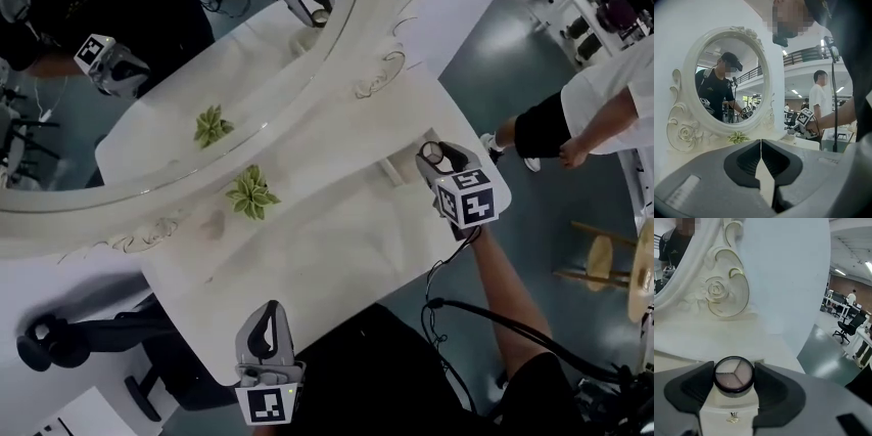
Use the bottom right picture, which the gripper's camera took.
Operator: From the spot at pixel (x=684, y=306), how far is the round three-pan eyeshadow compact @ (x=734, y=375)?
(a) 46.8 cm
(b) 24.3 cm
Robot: (b)
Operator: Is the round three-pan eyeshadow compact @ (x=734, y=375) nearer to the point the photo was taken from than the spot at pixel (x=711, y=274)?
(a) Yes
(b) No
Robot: (a)
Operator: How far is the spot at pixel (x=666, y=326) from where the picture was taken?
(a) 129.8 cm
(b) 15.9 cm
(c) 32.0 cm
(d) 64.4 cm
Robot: (b)
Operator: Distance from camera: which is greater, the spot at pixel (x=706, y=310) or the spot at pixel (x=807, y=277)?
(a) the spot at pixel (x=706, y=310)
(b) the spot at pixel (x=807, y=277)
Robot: (b)
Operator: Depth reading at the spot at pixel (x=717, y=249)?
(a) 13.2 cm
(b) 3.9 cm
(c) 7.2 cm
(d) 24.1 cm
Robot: (a)
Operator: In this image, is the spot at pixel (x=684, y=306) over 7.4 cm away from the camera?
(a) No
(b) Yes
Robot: (b)
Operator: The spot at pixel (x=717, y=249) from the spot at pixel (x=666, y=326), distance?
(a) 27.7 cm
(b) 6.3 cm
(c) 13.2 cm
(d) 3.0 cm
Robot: (a)
